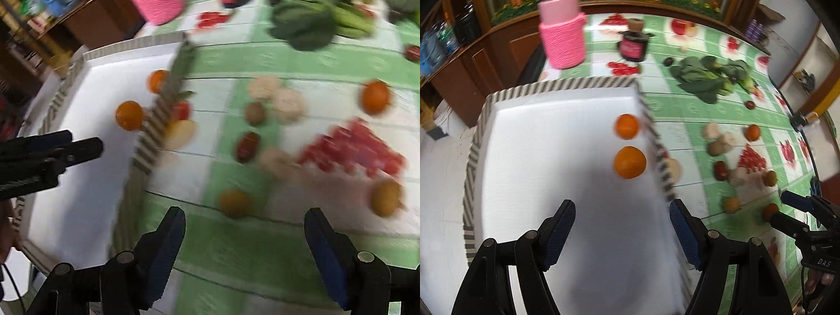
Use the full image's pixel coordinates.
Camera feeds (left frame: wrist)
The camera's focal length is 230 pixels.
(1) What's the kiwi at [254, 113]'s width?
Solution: about 0.021 meters
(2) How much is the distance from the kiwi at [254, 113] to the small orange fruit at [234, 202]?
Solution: about 0.079 meters
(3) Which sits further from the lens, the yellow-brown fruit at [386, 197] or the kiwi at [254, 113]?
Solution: the kiwi
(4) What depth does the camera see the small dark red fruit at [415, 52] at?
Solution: about 0.187 meters
